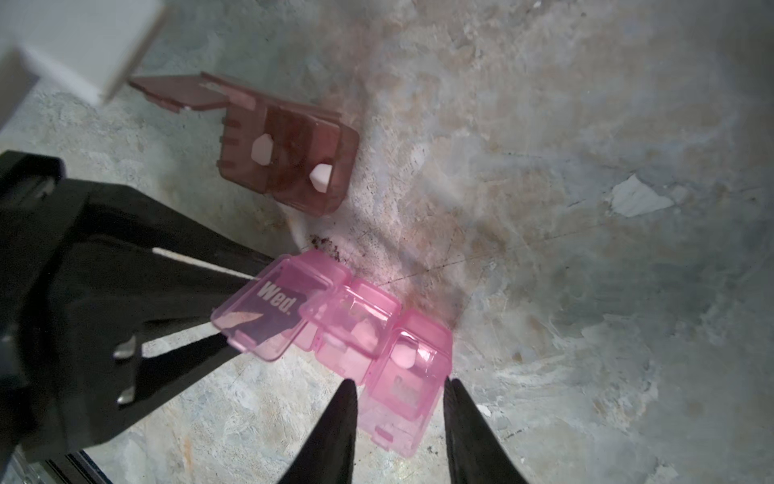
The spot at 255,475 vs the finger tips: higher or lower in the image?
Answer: The spot at 255,475 is lower in the image.
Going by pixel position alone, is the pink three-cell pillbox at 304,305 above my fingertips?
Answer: Yes.
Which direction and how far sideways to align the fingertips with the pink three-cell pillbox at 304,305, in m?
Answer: 0.035 m left, more or less.
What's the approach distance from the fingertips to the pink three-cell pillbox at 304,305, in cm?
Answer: 2.2 cm forward.
